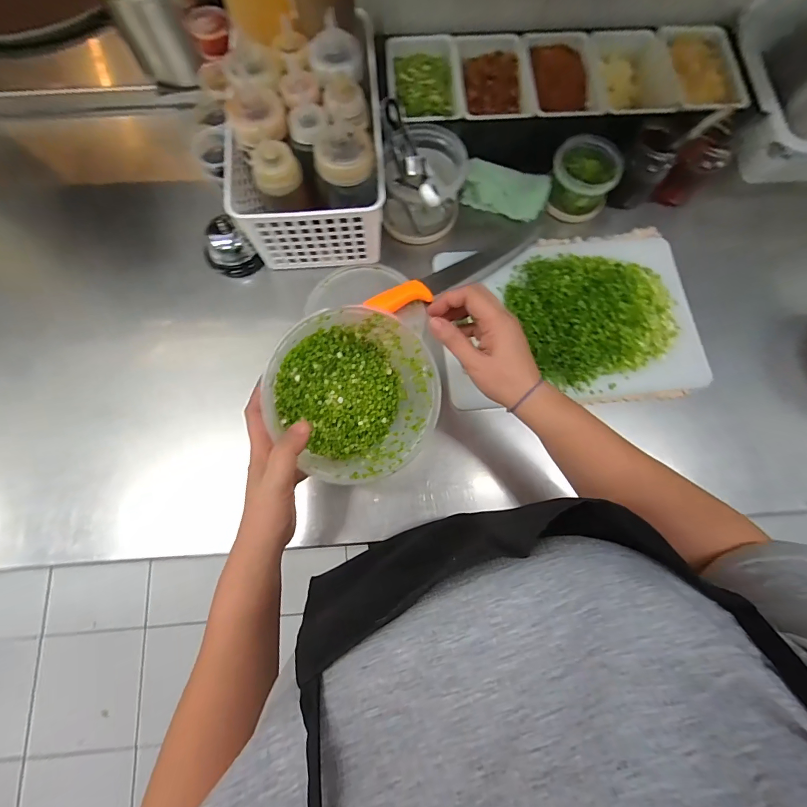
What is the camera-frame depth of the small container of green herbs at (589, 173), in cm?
53.7
